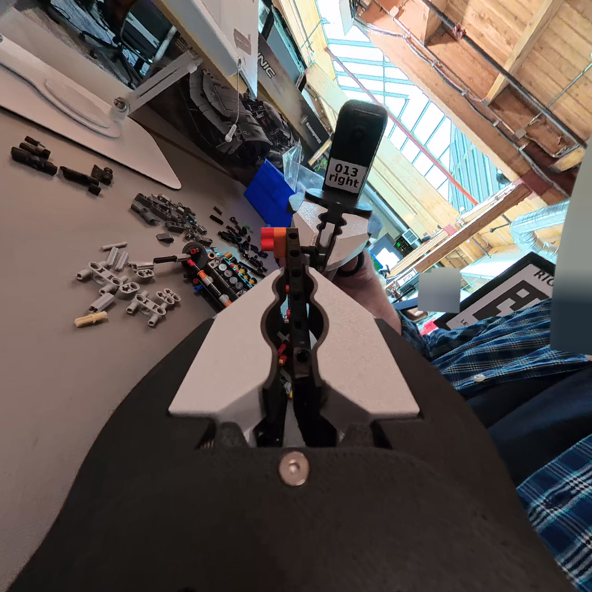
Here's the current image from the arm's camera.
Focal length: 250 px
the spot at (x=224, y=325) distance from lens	9.1 cm
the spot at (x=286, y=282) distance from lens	13.7 cm
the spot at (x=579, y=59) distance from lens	242.0 cm
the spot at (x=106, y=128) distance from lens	30.8 cm
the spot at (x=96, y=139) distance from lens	28.1 cm
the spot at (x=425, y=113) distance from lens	500.0 cm
